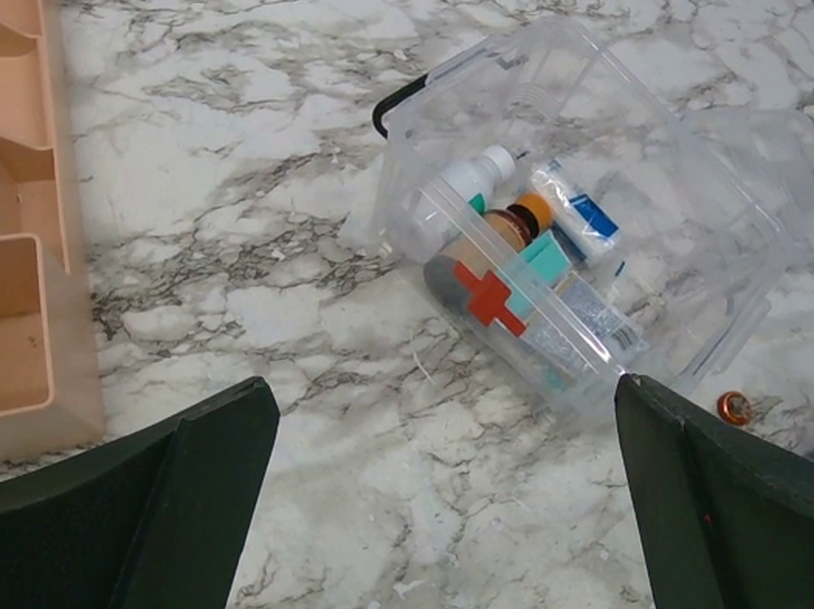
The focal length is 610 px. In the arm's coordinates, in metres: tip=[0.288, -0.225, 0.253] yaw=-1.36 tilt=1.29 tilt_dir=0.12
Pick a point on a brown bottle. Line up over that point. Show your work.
Brown bottle: at (518, 223)
Where the gripper would land: (346, 498)
Gap right in the picture ≈ 0.098 m
Gap up in the picture ≈ 0.176 m
Picture right, in the arm's axes = (cos(yaw), sin(yaw)) = (cos(-1.36), sin(-1.36)) = (0.209, -0.978)
Picture up, in the arm's axes = (-sin(yaw), cos(yaw)) = (0.978, 0.209)
Move = gap right × picture right + gap up × picture up = 0.098 × (0.209, -0.978) + 0.176 × (0.978, 0.209) = (0.193, -0.059) m
Goal = tip + move = (0.288, -0.225) + (0.193, -0.059) = (0.481, -0.284) m
Length of the move = √(0.193² + (-0.059)²) = 0.202 m
Lined up to begin with (within 0.02 m)? 0.202 ≥ 0.02, so no
